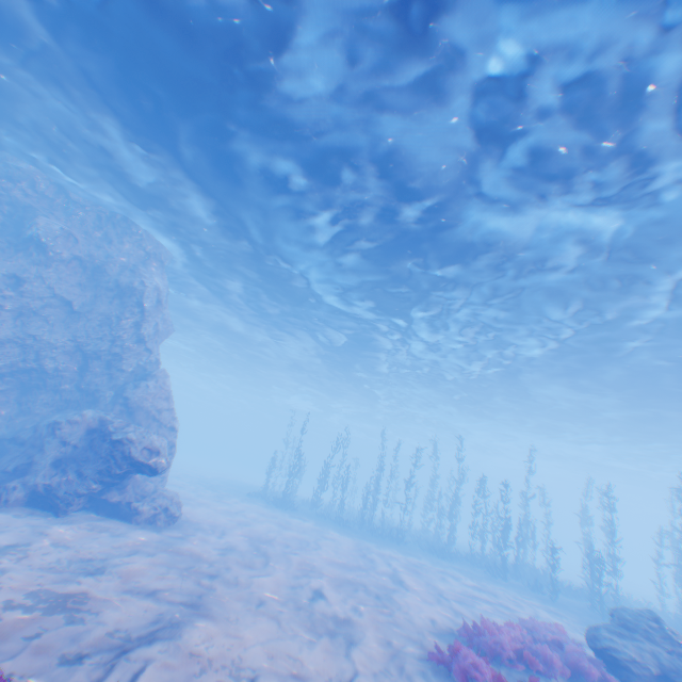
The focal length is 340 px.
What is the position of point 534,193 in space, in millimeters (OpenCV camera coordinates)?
(6115, -4666, 10781)

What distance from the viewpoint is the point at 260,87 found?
32.2 ft

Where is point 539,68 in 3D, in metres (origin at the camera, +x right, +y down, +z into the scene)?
(4.57, -6.26, 7.84)

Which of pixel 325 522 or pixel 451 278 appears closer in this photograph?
pixel 451 278

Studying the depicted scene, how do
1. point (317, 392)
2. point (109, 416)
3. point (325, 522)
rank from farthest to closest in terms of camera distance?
point (317, 392) → point (325, 522) → point (109, 416)

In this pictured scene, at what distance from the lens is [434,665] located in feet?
24.0

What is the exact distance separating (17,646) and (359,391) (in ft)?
117

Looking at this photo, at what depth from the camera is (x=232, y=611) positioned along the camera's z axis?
734 centimetres

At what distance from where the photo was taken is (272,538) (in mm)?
15023

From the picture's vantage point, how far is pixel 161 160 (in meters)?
13.4

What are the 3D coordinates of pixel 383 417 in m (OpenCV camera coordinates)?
(6.23, 11.28, 50.47)

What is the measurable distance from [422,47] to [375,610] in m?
14.6

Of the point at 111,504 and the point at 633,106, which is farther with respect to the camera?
the point at 111,504

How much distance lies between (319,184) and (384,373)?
21.2 metres

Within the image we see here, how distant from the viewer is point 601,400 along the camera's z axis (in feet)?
80.9

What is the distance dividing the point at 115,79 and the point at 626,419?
121ft

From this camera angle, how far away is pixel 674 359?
17531 millimetres

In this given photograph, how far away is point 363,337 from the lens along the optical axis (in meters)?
24.7

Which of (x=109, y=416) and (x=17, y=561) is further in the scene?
(x=109, y=416)

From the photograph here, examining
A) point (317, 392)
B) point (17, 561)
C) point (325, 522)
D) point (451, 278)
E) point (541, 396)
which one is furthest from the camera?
point (317, 392)

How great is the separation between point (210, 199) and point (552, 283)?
1516 cm

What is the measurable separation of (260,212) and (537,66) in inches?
421

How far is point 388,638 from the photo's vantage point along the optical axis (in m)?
8.01
